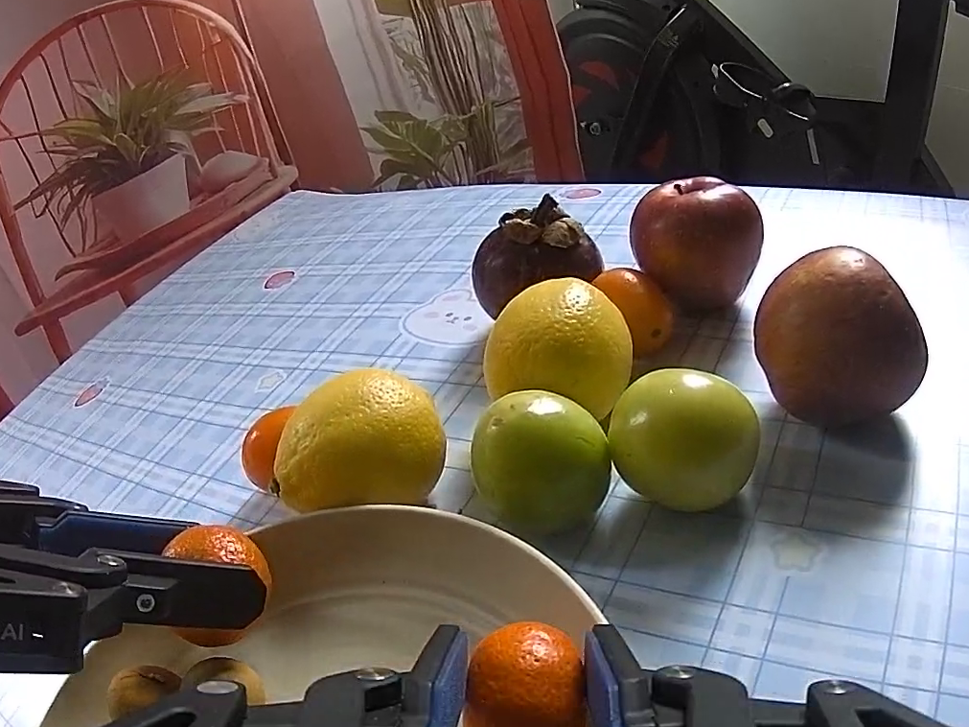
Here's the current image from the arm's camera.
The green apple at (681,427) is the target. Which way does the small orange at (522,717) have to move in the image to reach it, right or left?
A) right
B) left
A)

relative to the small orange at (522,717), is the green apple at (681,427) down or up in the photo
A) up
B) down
A)

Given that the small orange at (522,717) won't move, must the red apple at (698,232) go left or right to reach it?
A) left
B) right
A)

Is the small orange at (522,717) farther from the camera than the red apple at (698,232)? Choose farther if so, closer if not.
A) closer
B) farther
A)

